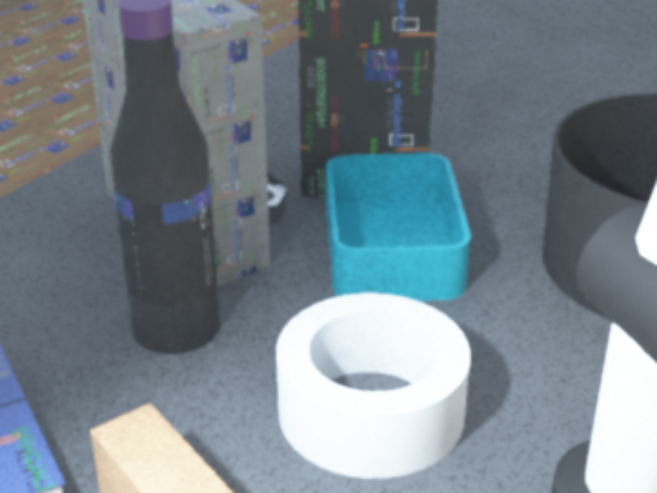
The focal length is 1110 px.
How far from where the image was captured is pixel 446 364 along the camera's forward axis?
2.099 ft

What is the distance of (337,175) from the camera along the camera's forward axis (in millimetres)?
863

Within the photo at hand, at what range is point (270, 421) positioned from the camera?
66.9 cm

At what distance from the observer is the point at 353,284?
76.4cm

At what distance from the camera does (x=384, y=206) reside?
34.37 inches

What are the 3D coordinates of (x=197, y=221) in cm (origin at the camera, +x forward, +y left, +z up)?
(67.8, 8.1, 1.6)

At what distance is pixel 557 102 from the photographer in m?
1.03

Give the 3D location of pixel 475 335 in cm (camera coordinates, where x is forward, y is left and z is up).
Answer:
(74.0, -9.8, -5.9)

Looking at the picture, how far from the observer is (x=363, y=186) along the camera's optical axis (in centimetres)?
87.2

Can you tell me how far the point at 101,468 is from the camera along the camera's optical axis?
59.0cm

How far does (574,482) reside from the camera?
58.0 cm
